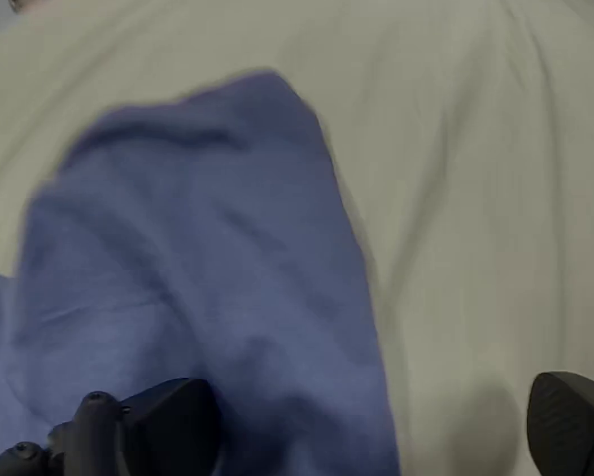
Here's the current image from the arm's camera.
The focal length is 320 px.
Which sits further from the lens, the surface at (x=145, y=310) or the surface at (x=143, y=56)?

the surface at (x=143, y=56)

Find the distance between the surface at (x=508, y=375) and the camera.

~0.091 m

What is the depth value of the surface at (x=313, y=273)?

~0.116 m

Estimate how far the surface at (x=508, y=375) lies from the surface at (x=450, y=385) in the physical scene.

~0.023 m

